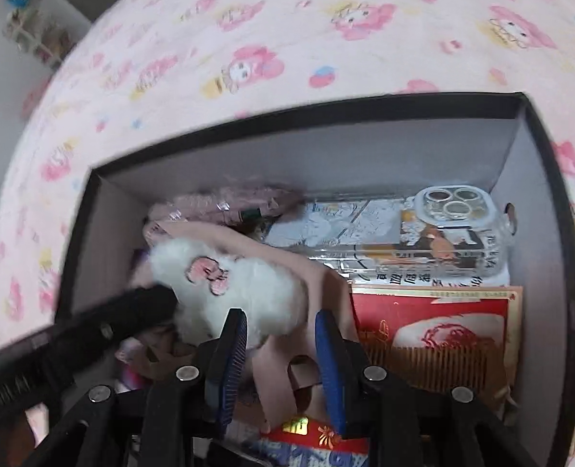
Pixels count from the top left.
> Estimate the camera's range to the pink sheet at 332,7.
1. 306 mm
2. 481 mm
1
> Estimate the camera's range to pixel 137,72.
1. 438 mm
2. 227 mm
1
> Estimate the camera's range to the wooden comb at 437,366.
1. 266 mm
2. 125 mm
2
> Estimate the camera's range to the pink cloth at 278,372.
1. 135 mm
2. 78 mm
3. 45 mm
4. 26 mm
1
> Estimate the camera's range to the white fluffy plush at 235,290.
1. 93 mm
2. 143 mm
2
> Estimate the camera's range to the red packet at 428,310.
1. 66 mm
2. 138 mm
2
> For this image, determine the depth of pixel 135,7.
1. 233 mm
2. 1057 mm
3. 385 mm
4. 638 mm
4
